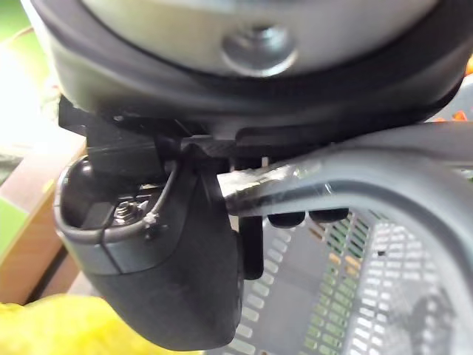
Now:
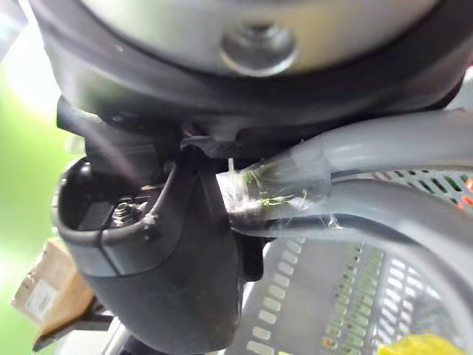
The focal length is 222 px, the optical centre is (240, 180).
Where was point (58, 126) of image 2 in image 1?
moved
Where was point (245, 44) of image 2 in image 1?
moved
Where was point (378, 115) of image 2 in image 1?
on the gripper
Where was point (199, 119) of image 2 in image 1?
on the gripper
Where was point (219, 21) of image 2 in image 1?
moved
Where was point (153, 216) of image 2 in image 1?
moved
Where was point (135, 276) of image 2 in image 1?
on the gripper
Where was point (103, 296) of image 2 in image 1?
on the gripper
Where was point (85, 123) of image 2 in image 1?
moved
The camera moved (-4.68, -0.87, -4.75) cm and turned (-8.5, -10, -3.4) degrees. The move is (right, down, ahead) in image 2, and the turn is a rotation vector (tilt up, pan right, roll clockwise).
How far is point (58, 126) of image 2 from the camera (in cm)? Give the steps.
In image 1: it moved, so can't triangulate
Estimated depth ≈ 6.3 cm
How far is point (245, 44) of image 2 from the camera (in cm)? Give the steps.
In image 1: it moved, so can't triangulate
Estimated depth ≈ 4.5 cm
